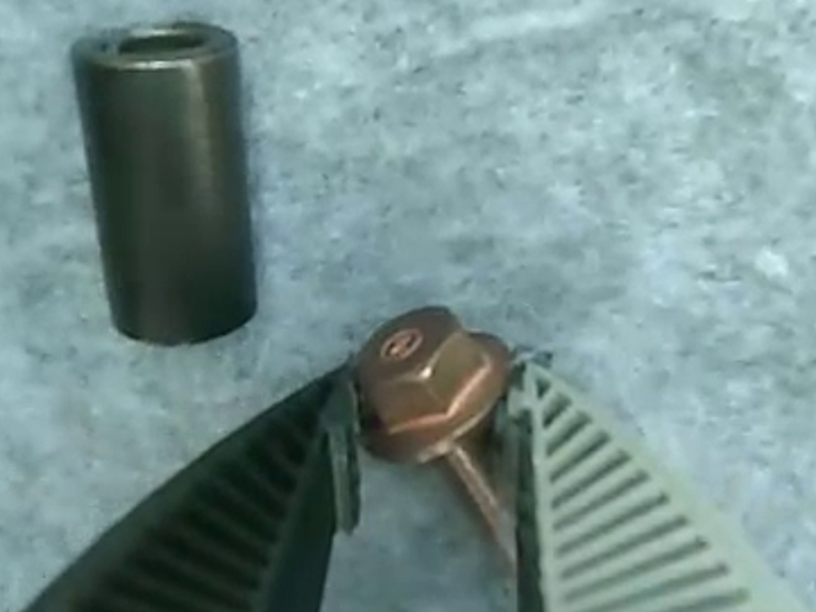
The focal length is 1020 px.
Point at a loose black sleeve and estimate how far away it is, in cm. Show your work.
Pixel: (164, 180)
Edge pixels: (152, 26), (187, 344)
Apparent size = √((187 − 152)² + (344 − 26)²) = 320 px
True size ≈ 3.6 cm
Distance from the camera = focal length × true size ÷ apparent size = 1020 × 3.6 ÷ 320 = 11.5 cm
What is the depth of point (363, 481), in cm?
14.3
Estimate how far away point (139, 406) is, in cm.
13.9
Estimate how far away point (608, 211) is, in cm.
12.3
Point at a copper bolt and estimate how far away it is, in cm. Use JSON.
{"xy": [427, 379], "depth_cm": 11.5}
